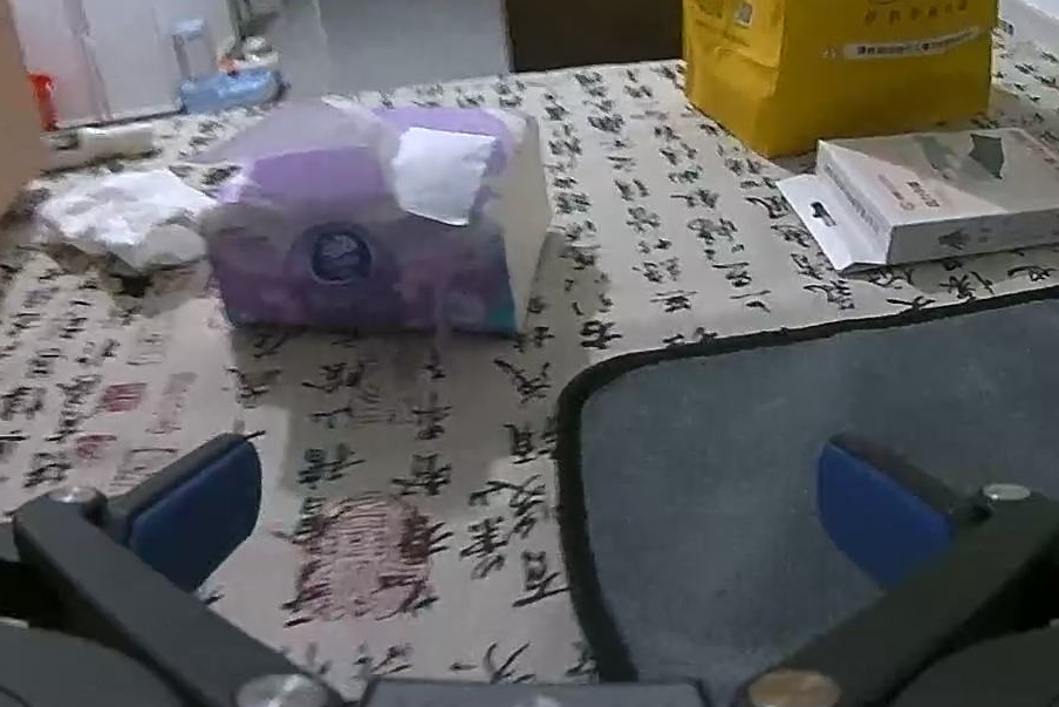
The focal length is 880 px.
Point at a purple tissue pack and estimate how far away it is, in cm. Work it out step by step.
Position in the image: (383, 232)
Edges: (370, 332), (377, 108)
Span in pixels = √((377 − 370)² + (332 − 108)²) = 224 px
Actual span ≈ 9.2 cm
Distance from the camera = focal length × actual span / span in pixels = 880 × 9.2 / 224 = 36.1 cm
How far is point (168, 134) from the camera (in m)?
0.605
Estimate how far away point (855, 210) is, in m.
0.399
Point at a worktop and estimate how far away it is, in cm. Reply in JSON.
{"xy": [664, 197], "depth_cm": 45.3}
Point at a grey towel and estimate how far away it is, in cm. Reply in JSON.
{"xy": [992, 420], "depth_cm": 26.4}
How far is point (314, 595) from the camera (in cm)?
24.5
